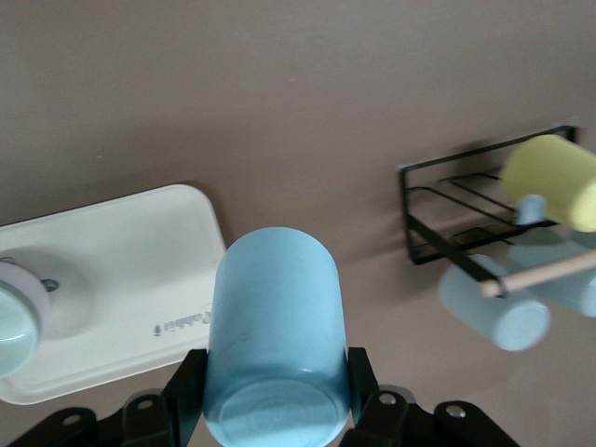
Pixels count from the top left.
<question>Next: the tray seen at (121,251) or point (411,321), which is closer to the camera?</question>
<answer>The tray seen at (121,251), by the look of it.</answer>
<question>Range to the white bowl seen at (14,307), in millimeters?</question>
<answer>338 mm from the camera.</answer>
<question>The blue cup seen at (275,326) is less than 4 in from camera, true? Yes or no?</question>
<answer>no</answer>
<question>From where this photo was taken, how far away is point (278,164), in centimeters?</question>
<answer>Depth: 39.9 cm.</answer>
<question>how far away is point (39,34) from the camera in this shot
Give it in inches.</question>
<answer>Estimated at 12.5 in.</answer>
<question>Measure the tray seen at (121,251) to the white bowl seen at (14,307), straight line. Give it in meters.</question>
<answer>The distance is about 0.106 m.</answer>
